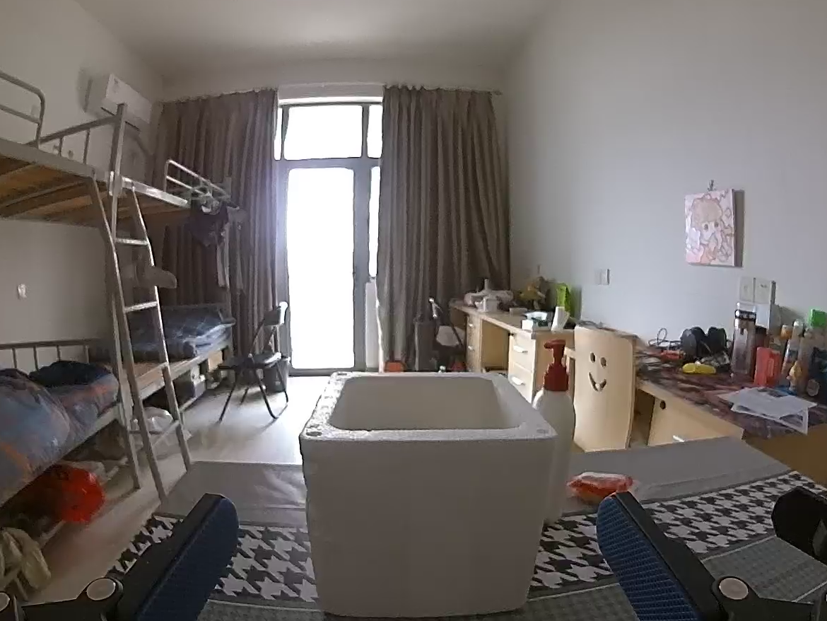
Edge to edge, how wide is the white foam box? Around 16.5 cm across.
